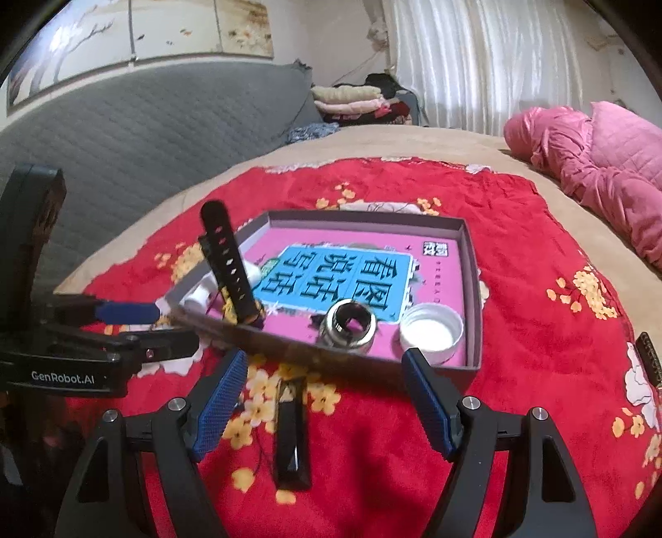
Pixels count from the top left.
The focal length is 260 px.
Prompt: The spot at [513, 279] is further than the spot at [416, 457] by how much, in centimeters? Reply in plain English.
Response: Approximately 10.4cm.

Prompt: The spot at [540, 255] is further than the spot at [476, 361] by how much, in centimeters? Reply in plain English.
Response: Approximately 12.1cm.

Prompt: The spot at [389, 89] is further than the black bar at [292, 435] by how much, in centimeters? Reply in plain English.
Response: Approximately 172.7cm.

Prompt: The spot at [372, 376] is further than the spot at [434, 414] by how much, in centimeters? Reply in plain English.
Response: Approximately 9.5cm.

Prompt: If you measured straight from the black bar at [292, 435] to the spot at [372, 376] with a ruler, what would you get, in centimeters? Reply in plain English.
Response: Best guess: 6.8cm.

